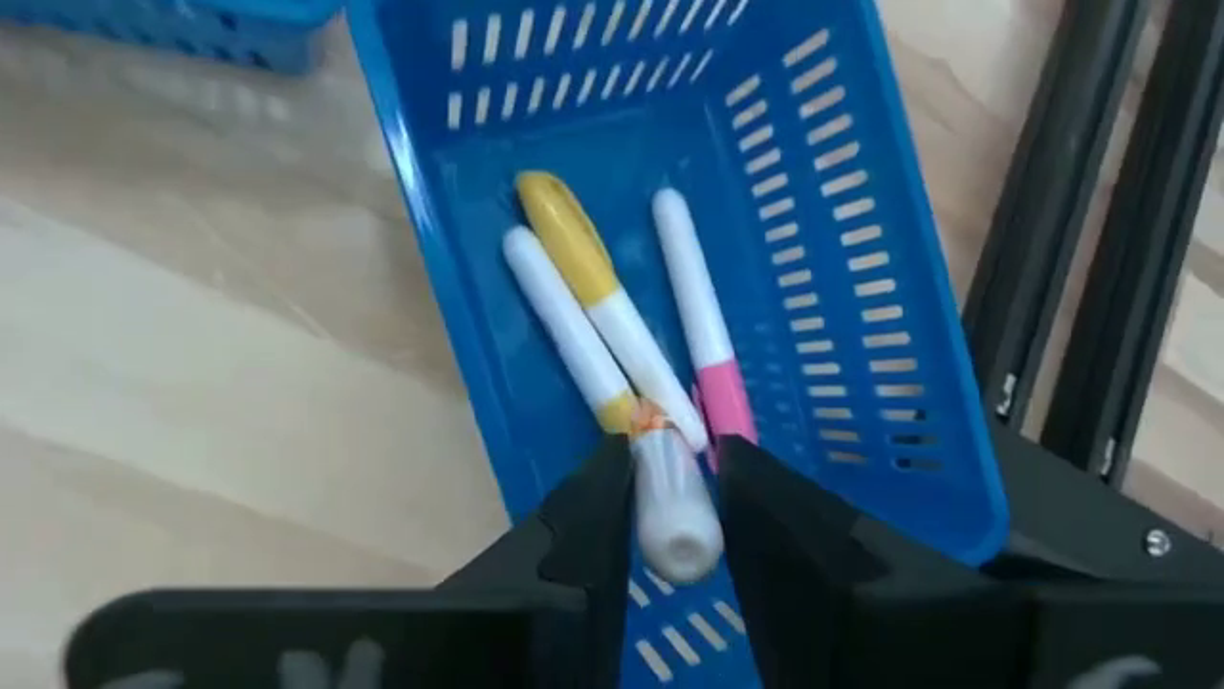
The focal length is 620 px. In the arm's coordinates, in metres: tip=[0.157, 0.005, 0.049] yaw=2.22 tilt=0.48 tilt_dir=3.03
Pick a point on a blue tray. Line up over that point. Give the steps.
Blue tray: at (723, 98)
Spot straight below the gripper: (570, 411)
Error right in the picture ~ 0.046 m
Error up in the picture ~ 0.092 m
Picture right, in the arm's axes = (cos(yaw), sin(yaw)) = (cos(2.22), sin(2.22)) = (-0.605, 0.797)
Picture up, in the arm's axes = (-sin(yaw), cos(yaw)) = (-0.797, -0.605)
Move = error right * picture right + error up * picture up = 0.046 * (-0.605, 0.797) + 0.092 * (-0.797, -0.605) = (-0.101, -0.019) m
Target = tip + move = (0.157, 0.005) + (-0.101, -0.019) = (0.056, -0.014) m
Distance to move = sqrt((-0.101)**2 + (-0.019)**2) = 0.103 m
Lined up before the move (within 0.02 m)? 0.103 >= 0.02, so no
